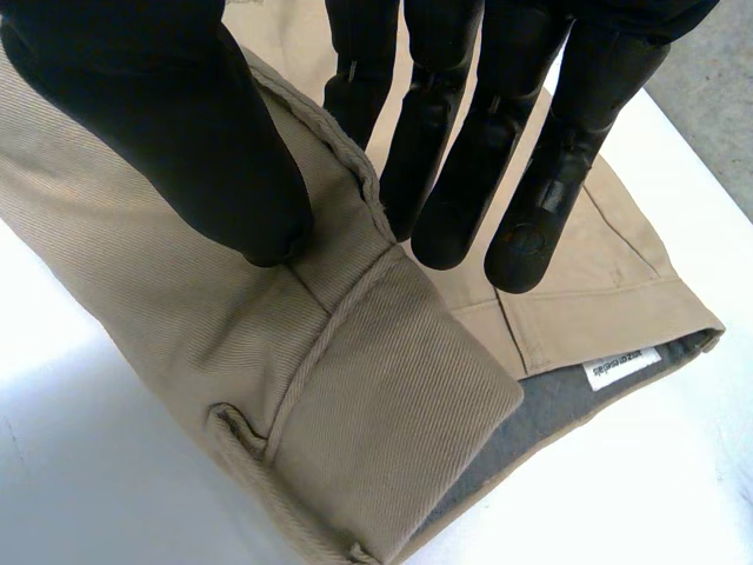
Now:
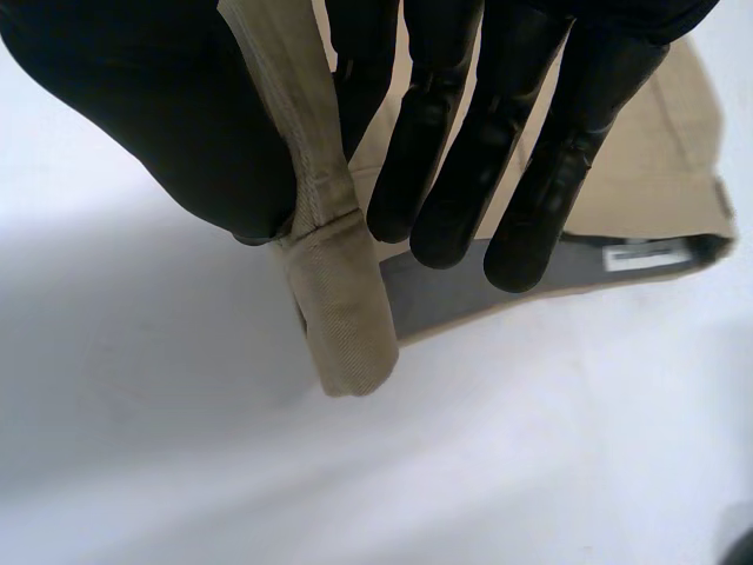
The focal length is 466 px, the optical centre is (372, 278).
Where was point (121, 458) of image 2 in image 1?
out of view
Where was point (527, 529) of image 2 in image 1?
out of view
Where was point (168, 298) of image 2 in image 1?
out of view
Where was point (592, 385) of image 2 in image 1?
[531, 488]
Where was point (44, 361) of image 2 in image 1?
out of view
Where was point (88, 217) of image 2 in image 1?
out of view
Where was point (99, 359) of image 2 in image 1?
out of view
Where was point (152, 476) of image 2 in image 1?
out of view
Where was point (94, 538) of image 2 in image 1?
out of view
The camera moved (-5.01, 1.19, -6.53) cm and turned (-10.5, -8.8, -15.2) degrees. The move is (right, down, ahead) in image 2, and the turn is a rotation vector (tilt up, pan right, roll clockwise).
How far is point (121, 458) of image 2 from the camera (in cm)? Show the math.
In image 1: out of view, so can't triangulate
Depth by eye ≈ 19.2 cm
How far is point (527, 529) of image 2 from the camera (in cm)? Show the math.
In image 1: out of view, so can't triangulate
Depth by eye ≈ 23.8 cm
